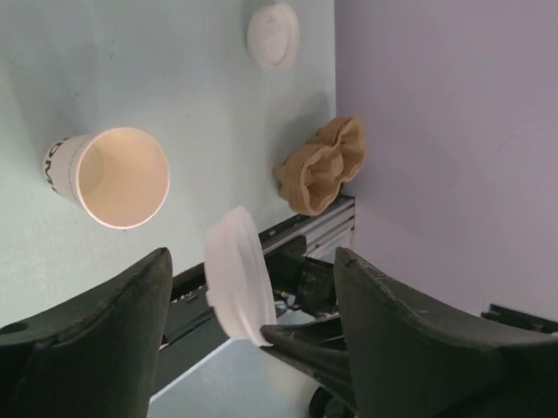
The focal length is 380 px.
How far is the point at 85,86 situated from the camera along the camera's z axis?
377 mm

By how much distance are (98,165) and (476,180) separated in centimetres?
65.4

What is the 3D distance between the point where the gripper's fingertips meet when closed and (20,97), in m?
0.318

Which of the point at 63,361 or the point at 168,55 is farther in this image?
the point at 168,55

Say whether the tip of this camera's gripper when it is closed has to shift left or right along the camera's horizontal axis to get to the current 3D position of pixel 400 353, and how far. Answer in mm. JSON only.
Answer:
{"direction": "right", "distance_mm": 37}

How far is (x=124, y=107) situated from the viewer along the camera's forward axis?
1.360ft

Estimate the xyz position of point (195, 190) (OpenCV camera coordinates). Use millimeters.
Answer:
(-117, -26, 517)

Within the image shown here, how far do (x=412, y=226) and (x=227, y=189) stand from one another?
0.460m

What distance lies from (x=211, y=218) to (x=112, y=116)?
0.666 ft

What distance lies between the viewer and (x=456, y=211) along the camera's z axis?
0.762 metres

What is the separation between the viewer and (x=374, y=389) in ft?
0.323

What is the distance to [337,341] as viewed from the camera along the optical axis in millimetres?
236

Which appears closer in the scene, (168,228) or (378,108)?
(168,228)

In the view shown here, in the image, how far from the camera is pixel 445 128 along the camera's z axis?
0.730m

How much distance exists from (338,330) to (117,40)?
1.216 ft

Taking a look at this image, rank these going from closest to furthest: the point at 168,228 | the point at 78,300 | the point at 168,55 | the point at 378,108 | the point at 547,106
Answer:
the point at 78,300 → the point at 168,55 → the point at 168,228 → the point at 547,106 → the point at 378,108

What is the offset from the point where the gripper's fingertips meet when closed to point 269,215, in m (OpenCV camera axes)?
(-0.006, -0.007, 0.509)

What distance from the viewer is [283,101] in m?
0.641

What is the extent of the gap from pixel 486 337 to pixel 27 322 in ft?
0.293

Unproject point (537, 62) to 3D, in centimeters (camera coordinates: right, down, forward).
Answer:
(40.9, -23.3, 61.7)

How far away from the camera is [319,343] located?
0.233m

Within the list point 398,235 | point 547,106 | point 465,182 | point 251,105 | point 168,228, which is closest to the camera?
point 168,228

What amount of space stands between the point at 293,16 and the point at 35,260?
0.488m

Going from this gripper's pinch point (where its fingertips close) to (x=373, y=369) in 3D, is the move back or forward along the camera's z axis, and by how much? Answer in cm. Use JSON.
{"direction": "back", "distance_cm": 5.0}

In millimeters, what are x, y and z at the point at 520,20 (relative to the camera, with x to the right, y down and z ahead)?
(382, -299, 614)

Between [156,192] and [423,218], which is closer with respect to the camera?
[156,192]

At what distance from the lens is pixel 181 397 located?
552 millimetres
